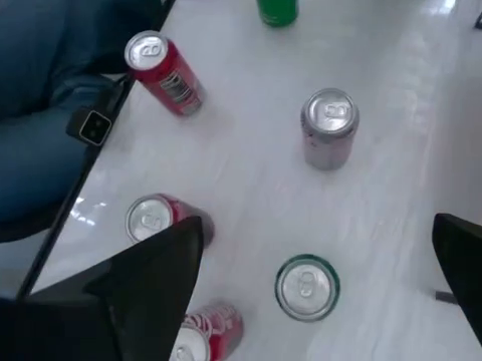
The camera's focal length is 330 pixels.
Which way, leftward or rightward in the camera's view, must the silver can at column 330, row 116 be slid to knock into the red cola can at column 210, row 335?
Leftward.
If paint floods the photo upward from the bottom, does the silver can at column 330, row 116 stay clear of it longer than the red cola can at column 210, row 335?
Yes.
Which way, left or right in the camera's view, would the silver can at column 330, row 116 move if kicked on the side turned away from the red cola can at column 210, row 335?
Left.
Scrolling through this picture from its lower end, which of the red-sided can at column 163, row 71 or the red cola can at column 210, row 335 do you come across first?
The red cola can.
